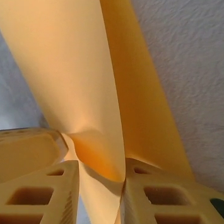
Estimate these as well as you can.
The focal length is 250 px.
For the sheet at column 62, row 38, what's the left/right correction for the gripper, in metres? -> 0.016 metres left.
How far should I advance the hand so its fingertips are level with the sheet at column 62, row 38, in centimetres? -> Approximately 3.3 centimetres.
